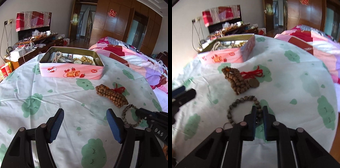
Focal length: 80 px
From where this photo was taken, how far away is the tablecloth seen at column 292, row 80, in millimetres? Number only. 154
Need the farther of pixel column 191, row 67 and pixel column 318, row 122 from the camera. pixel column 191, row 67
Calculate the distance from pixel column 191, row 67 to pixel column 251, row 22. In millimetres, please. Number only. 2409
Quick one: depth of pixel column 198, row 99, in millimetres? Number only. 150
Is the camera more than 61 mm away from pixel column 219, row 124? yes
